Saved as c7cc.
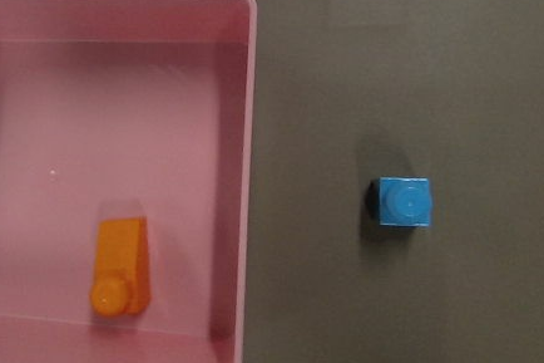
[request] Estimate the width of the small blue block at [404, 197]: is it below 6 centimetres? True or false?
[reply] true
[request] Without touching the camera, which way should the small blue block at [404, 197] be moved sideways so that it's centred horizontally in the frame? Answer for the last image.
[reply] left
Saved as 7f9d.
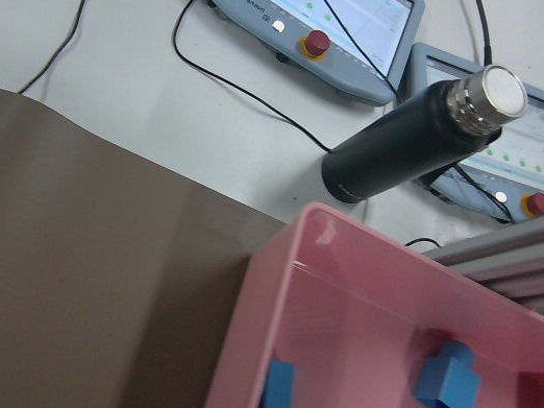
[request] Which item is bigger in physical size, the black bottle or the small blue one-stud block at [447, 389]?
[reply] black bottle
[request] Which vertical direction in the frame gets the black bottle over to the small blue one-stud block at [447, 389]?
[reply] down
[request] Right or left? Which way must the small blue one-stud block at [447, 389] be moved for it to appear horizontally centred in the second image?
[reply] left
